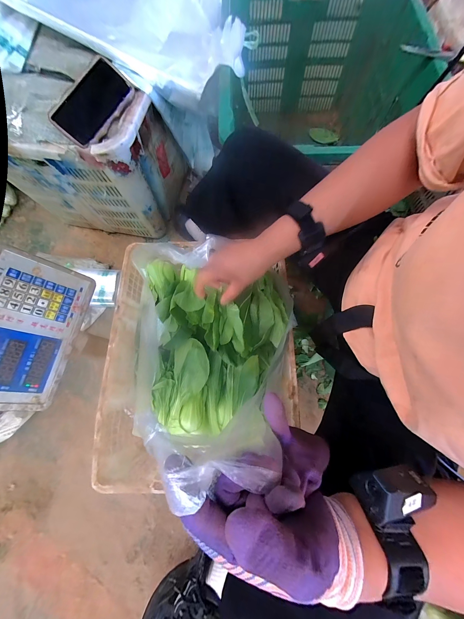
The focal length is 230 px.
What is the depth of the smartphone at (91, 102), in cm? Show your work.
Edge pixels: (120, 74), (66, 136)
Real size parallel to the image plane ≈ 16.3 cm
Size in the image = √((120 - 66)² + (136 - 74)²) = 82 px
Distance = focal length × real size / size in the image = 230 × 16.3 / 82 = 45.7 cm
